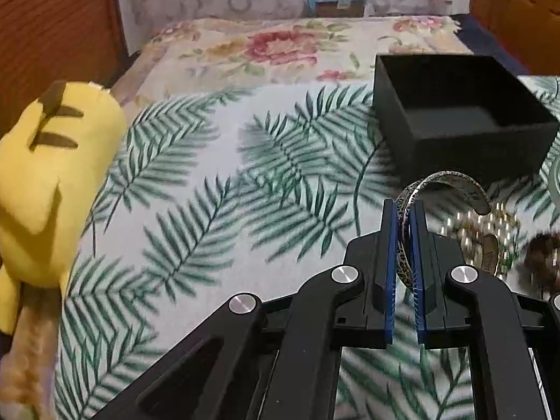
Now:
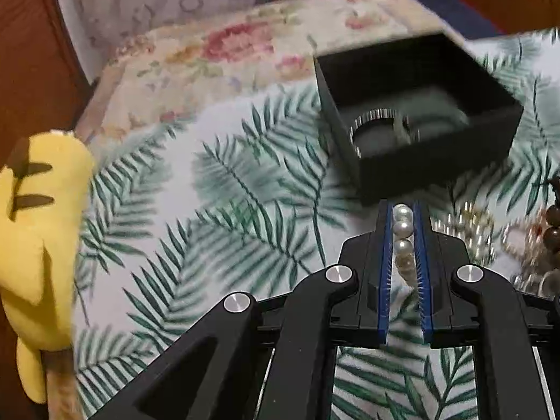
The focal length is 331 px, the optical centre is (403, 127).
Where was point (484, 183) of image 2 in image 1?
[515, 192]
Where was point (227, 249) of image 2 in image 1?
[263, 209]
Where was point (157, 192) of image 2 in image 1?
[200, 148]
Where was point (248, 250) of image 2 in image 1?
[285, 213]
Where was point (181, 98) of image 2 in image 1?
[220, 87]
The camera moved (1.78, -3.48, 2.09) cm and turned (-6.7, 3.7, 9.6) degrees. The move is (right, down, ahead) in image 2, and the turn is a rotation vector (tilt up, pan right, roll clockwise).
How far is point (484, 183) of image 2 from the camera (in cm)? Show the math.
In image 1: (515, 192)
Lens distortion: too large to triangulate
Depth by eye: about 24.6 cm
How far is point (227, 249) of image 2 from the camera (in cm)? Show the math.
In image 1: (263, 209)
Lens distortion: too large to triangulate
Depth by eye: about 19.4 cm
